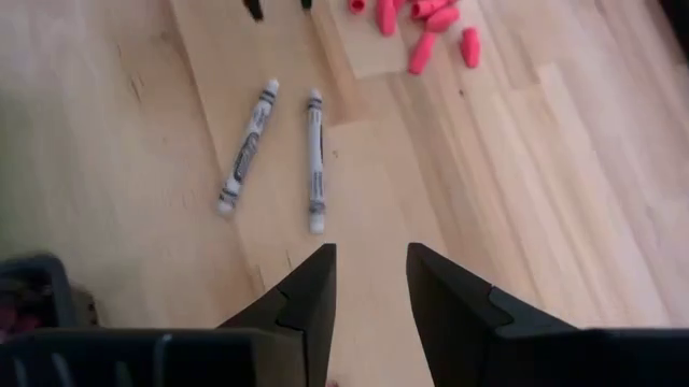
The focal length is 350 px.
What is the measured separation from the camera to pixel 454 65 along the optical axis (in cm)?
24.0

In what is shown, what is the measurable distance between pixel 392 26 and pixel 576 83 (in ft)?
0.494

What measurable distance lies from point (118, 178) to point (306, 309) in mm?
158

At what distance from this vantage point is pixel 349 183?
0.675 ft

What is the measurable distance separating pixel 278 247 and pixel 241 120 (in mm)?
75

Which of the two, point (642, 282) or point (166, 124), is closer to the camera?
point (166, 124)

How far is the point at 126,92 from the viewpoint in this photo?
18.7 cm

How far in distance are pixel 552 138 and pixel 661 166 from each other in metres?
0.099

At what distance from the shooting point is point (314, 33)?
22.0cm

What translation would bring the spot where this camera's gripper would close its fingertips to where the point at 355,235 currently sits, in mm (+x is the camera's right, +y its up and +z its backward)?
(-3, -5, -91)

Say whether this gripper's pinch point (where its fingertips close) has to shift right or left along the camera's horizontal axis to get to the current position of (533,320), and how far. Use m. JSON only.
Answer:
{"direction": "right", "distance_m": 0.023}

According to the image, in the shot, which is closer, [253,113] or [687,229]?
[253,113]

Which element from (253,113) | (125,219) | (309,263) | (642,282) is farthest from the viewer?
(642,282)

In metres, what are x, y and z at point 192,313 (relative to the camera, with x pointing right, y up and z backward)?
(-0.075, -0.059, -0.173)

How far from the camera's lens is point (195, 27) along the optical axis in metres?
0.203

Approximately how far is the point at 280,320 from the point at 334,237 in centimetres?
13.7

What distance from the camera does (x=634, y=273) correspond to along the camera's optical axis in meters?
0.241

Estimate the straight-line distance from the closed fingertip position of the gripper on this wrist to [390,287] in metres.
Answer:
0.097

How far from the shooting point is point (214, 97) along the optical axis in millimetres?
197

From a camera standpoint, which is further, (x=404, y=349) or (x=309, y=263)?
(x=404, y=349)

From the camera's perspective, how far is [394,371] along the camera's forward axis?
190mm

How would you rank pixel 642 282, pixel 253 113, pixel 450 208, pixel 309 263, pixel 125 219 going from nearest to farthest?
1. pixel 309 263
2. pixel 125 219
3. pixel 253 113
4. pixel 450 208
5. pixel 642 282

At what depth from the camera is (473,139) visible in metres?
0.232

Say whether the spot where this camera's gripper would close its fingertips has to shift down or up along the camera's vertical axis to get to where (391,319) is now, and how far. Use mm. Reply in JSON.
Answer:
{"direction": "down", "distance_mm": 51}

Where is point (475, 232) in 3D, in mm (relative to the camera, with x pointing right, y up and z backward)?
(83, -23, -218)

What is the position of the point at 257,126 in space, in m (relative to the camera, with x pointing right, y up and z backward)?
(-0.047, 0.038, -0.193)

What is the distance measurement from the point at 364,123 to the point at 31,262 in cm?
16.8
